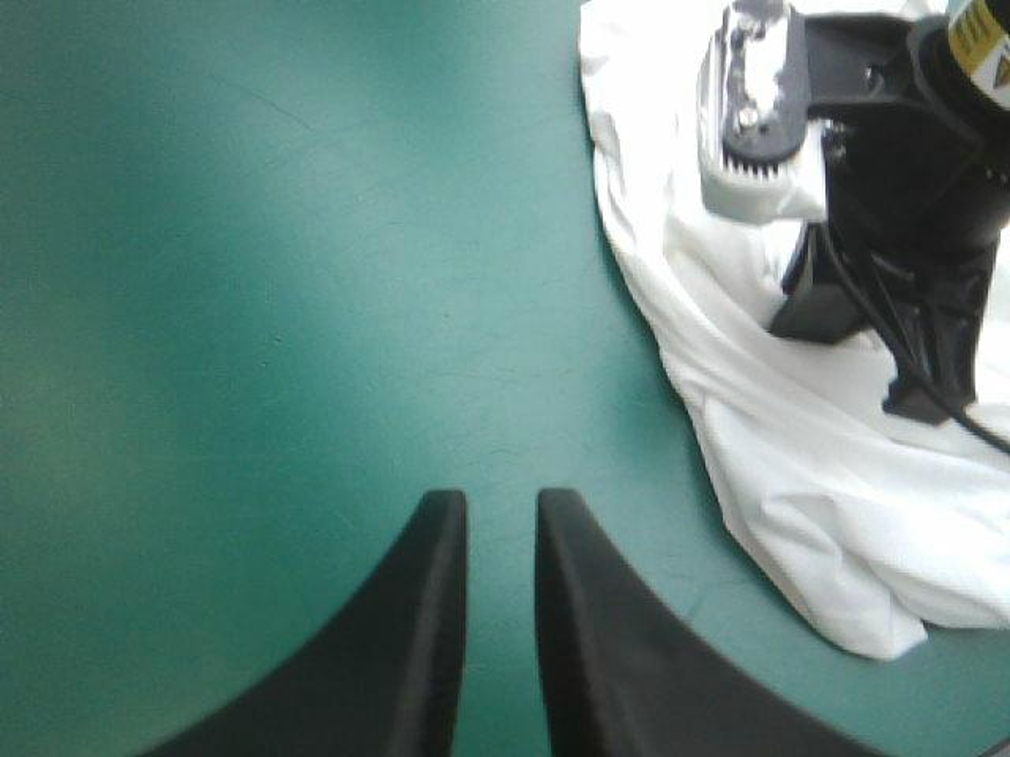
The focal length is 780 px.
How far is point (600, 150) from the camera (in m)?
0.43
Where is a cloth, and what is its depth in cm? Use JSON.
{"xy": [871, 513], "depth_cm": 34.8}
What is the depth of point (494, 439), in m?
0.38
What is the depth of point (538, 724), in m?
0.33
